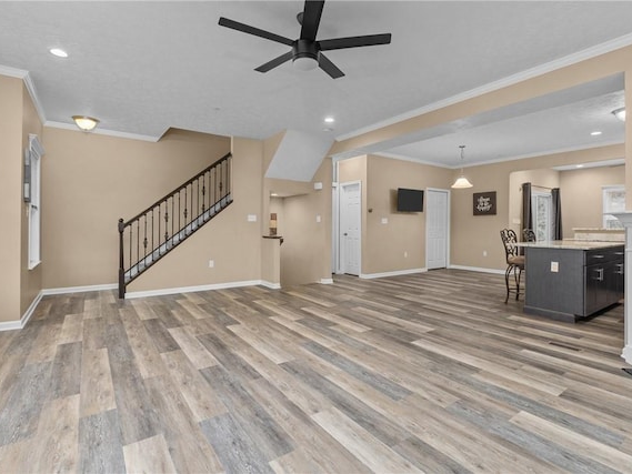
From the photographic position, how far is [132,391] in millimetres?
2305

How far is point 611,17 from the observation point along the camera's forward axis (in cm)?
254

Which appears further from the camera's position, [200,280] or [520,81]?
[200,280]

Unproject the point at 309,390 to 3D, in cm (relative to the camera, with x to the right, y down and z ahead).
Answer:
(-4, 107, 230)

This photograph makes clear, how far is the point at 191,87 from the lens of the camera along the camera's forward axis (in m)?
3.96

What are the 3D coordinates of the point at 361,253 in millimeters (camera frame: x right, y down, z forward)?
(1040, 378, 7430)

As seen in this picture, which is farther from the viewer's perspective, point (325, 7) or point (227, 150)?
point (227, 150)

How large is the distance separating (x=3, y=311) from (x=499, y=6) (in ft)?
18.3

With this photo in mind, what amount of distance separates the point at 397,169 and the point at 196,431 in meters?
7.19

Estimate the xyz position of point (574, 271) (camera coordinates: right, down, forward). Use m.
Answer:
(3.10, 0.41, 3.88)

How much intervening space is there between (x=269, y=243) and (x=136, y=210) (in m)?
2.58

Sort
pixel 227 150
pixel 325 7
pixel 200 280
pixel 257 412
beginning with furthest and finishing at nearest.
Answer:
pixel 227 150 → pixel 200 280 → pixel 325 7 → pixel 257 412

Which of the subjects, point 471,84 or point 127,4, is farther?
point 471,84

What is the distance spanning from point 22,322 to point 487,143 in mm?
7881

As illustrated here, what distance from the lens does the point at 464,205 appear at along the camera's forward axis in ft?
29.0

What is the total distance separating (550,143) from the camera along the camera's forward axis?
21.5 ft

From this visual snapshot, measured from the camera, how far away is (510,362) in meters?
2.73

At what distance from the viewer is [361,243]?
24.4ft

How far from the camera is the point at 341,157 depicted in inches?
263

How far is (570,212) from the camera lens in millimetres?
8972

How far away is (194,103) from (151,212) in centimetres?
268

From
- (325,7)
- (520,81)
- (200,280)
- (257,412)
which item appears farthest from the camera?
(200,280)

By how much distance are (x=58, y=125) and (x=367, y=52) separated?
210 inches
